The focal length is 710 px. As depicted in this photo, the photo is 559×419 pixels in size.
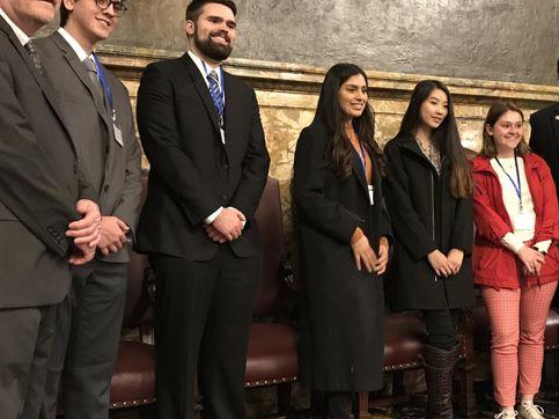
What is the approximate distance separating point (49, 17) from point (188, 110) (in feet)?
2.45

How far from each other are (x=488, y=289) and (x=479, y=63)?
86.8 inches

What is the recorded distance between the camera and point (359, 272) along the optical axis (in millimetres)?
3187

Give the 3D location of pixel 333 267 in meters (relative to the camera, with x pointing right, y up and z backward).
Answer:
(0.24, -0.26, -3.17)

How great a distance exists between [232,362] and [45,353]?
2.79 ft

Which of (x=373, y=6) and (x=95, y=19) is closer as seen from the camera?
(x=95, y=19)

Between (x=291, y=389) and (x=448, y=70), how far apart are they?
8.46 ft

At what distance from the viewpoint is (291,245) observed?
4.32 meters

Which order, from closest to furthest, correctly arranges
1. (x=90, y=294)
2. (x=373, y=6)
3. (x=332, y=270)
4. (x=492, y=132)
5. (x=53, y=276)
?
1. (x=53, y=276)
2. (x=90, y=294)
3. (x=332, y=270)
4. (x=492, y=132)
5. (x=373, y=6)

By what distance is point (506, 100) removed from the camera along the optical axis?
5.14 m

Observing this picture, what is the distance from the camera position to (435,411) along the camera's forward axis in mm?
3436

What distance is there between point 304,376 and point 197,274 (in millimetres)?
805

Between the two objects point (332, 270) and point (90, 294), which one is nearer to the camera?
point (90, 294)

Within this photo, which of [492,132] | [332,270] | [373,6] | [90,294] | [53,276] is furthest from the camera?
[373,6]

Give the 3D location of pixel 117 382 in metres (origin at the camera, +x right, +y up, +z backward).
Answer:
(-0.66, -0.71, -3.03)

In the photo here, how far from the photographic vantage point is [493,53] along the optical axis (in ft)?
17.0

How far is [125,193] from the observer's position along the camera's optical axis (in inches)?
108

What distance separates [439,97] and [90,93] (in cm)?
171

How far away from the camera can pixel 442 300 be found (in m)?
3.36

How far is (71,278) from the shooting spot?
231 centimetres

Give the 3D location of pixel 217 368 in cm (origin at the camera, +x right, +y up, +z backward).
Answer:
(-25, -64, -294)

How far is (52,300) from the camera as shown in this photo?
215cm

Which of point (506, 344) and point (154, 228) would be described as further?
point (506, 344)
